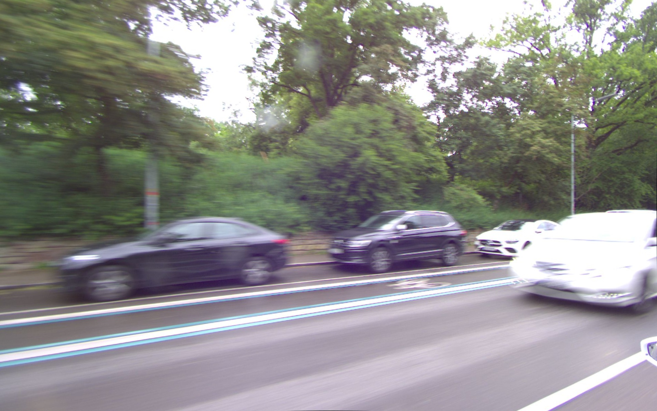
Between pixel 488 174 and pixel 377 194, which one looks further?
pixel 488 174

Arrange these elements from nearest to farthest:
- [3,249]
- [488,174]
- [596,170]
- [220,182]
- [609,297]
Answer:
[609,297] → [3,249] → [220,182] → [488,174] → [596,170]

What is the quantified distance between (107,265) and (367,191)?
9082 millimetres

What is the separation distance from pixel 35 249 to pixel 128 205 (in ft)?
7.60

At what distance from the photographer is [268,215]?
11.6 metres

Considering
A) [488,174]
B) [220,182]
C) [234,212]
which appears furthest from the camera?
[488,174]

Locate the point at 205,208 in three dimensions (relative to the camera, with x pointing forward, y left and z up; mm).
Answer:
(11211, 4163, -12)

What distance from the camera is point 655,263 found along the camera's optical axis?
18.9 ft

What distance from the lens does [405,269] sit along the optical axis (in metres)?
9.23

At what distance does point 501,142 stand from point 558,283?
15534 mm

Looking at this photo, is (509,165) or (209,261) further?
(509,165)

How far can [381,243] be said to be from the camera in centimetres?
942

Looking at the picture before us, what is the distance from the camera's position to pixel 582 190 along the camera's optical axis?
2613 centimetres

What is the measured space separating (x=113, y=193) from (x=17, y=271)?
386 cm

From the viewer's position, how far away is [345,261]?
8.92m

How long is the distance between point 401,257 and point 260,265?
4.08 metres

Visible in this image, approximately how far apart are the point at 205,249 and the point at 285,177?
8.85 meters

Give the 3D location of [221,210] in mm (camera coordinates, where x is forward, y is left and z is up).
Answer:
(10956, 3550, -92)

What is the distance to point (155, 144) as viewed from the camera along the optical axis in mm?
8814

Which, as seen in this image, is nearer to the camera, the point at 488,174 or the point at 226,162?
the point at 226,162

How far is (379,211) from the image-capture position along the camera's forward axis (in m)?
12.4

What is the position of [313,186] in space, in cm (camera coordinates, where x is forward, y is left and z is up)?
(1304, 67, 81)

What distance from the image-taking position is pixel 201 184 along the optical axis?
1101 centimetres
